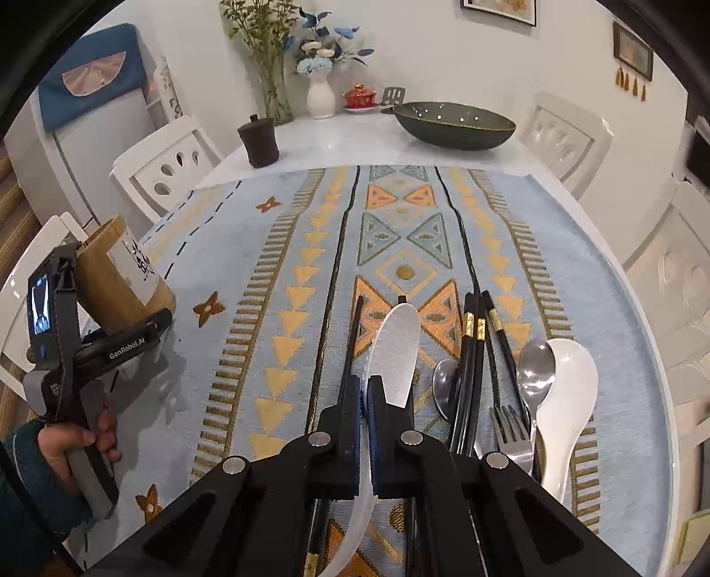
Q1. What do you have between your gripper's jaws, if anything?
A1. A pale, translucent-looking spoon is between my gripper's jaws.

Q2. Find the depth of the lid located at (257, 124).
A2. around 41.4 cm

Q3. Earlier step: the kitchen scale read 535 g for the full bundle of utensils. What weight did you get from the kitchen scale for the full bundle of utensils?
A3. 535 g

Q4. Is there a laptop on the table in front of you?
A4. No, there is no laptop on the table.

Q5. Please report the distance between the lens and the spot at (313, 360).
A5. around 20.5 cm

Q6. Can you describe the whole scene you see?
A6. I see a white dining table covered with a blue cloth patterned in orange, yellow and brown, with white chairs around it. Spoons, a fork and black chopsticks with gold bands lie near my gripper, and a hand on the left holds another gripper device with a brown container. Flowers in vases, a small red pot and a dark bowl stand at the far end of the table.

